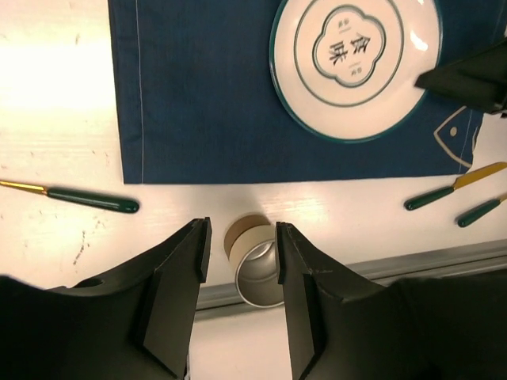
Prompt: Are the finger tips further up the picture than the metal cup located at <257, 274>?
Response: Yes.

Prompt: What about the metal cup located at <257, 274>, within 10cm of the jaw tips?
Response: No.

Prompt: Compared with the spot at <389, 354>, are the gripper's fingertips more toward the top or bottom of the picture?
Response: Top.

